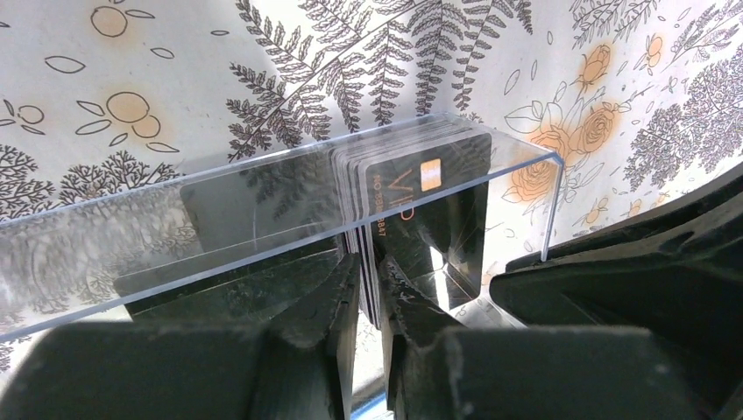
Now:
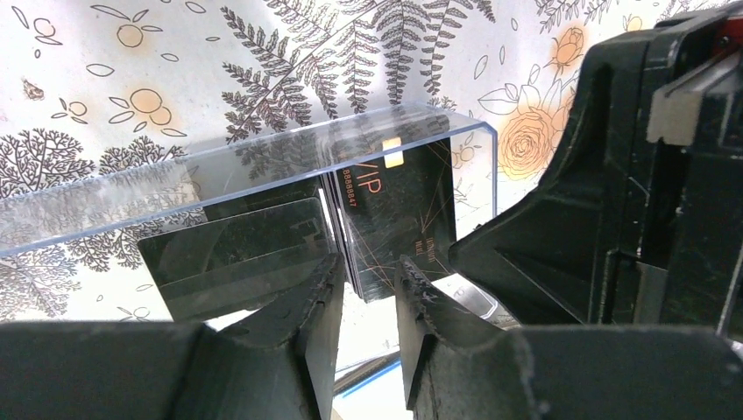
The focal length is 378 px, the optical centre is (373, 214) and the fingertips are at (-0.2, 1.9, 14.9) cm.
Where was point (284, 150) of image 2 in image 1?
[296, 165]
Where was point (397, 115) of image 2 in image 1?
[427, 129]
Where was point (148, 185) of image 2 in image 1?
[127, 213]
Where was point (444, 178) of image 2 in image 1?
[479, 203]
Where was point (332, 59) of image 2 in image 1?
[360, 66]
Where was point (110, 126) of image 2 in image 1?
[78, 138]
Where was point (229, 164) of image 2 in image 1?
[231, 186]
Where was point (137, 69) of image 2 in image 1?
[118, 66]
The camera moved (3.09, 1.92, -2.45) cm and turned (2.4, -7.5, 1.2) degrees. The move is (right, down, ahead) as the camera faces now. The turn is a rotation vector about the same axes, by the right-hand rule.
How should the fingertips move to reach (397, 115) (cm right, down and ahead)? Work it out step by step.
In image 1: (427, 129)
Lens distortion: small
Corrected for the turn = (427, 129) rotated by (-2.4, 7.5, -1.2) degrees = (476, 142)
Parallax in x = 476 − 397 = 79 px
Pixels from centre = 476 − 373 = 103 px
Depth = (focal length × move right − pixels from centre × move ahead) / parallax = (378 × 3.09 − 103 × (-2.45)) / 79 = (1168.02 − (-252.35)) / 79 = 1420.37 / 79 = 18.0 cm
Right of the camera = (x − centre x) × depth / focal length = (397 − 373) × 18.0 / 378 = 1.1 cm
Down from the camera = (y − centre y) × depth / focal length = (115 − 214) × 18.0 / 378 = -4.7 cm
Offset = (right, down, depth) − fingertips = (1.1, -4.7, 18.0) − (-0.2, 1.9, 14.9) = (1.3, -6.6, 3.1) cm
Between the fingers? no
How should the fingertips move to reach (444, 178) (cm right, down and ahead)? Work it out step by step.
In image 1: (479, 203)
Lens distortion: small
Corrected for the turn = (479, 203) rotated by (-2.4, 7.5, -1.2) degrees = (535, 216)
Parallax in x = 535 − 444 = 91 px
Pixels from centre = 535 − 373 = 162 px
Depth = (focal length × move right − pixels from centre × move ahead) / parallax = (378 × 3.09 − 162 × (-2.45)) / 91 = (1168.02 − (-396.9)) / 91 = 1564.92 / 91 = 17.2 cm
Right of the camera = (x − centre x) × depth / focal length = (444 − 373) × 17.2 / 378 = 3.2 cm
Down from the camera = (y − centre y) × depth / focal length = (178 − 214) × 17.2 / 378 = -1.6 cm
Offset = (right, down, depth) − fingertips = (3.2, -1.6, 17.2) − (-0.2, 1.9, 14.9) = (3.4, -3.5, 2.3) cm
Between the fingers? no
